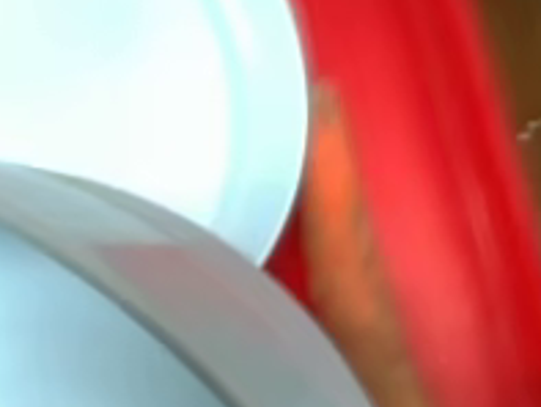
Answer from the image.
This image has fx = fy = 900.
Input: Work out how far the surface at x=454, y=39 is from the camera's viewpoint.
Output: 35.2 centimetres from the camera.
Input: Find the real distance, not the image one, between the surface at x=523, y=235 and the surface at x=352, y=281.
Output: They're about 9.0 centimetres apart.
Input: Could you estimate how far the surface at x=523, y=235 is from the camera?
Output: Depth: 34.5 centimetres.
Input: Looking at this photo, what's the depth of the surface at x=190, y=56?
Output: About 30.5 centimetres.
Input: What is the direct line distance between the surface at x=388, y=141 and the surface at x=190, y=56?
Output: Straight line: 7.9 centimetres.
